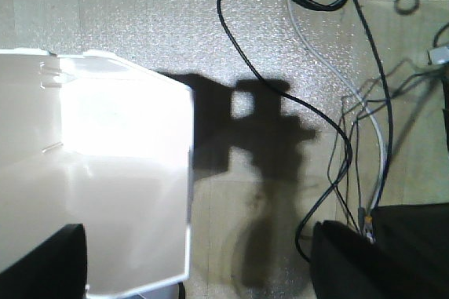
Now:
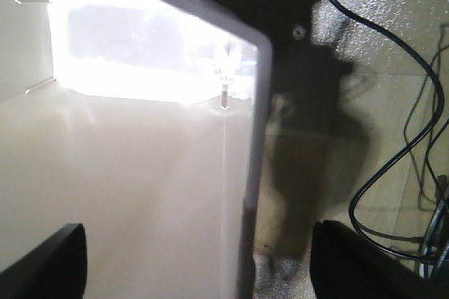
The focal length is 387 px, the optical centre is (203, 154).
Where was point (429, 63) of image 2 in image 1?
[337, 123]
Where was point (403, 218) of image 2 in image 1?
hidden
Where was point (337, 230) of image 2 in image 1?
on the gripper
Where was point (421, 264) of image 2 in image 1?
hidden
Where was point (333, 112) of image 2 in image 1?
[275, 162]
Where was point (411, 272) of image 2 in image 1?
on the gripper
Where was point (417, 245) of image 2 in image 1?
hidden
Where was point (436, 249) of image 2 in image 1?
hidden
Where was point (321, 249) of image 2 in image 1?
on the gripper
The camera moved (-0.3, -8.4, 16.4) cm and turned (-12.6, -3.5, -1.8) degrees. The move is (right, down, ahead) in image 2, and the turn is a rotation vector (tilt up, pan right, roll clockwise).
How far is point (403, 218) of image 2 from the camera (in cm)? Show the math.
Same point in image 1: hidden, so can't triangulate
Depth ≈ 60.8 cm
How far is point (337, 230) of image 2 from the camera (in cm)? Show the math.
Same point in image 1: it moves with the camera, so can't triangulate
Depth ≈ 10.6 cm
